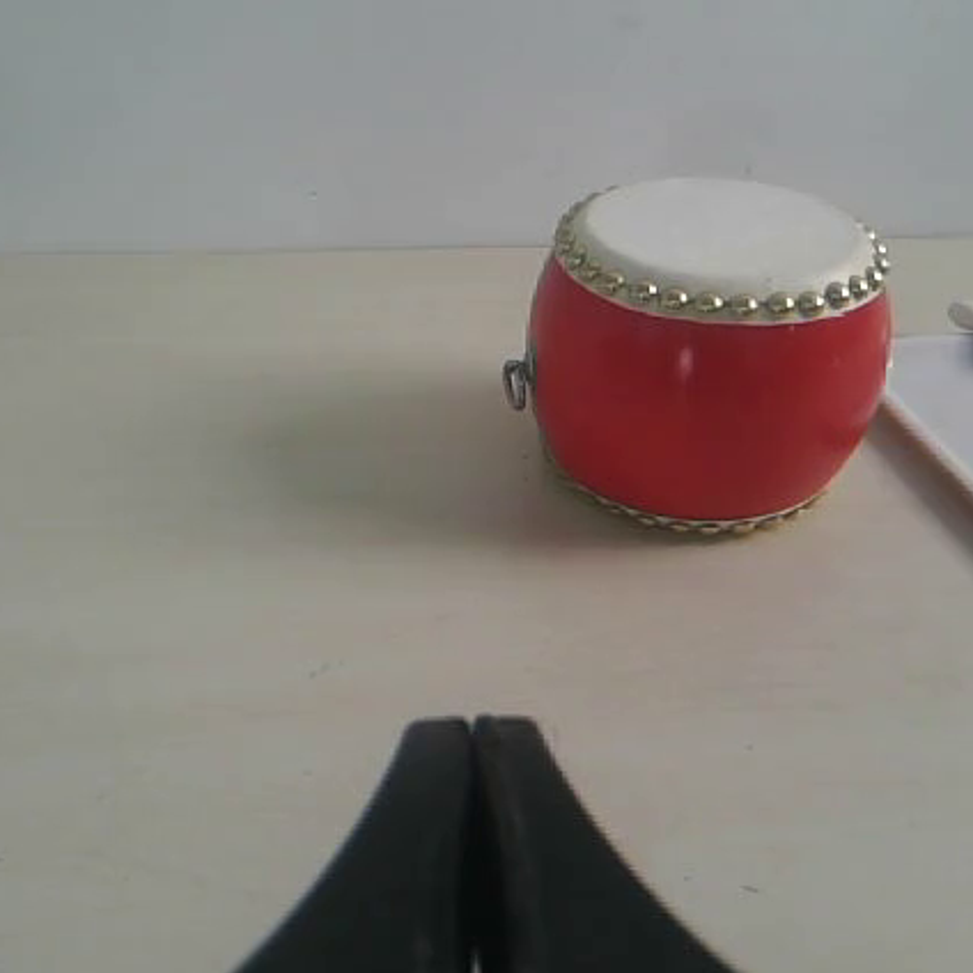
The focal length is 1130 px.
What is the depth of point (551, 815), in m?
0.093
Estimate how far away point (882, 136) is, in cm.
65.6
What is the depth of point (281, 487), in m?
0.461
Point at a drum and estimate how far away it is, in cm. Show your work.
Pixel: (701, 372)
Opposite edges: (537, 287), (873, 413)
Size in the image = sqrt((873 - 537)^2 + (413 - 287)^2) = 359 px
Physical size: about 13.3 cm
Distance = focal length * physical size / size in the image = 1130 * 13.3 / 359 = 41.9 cm
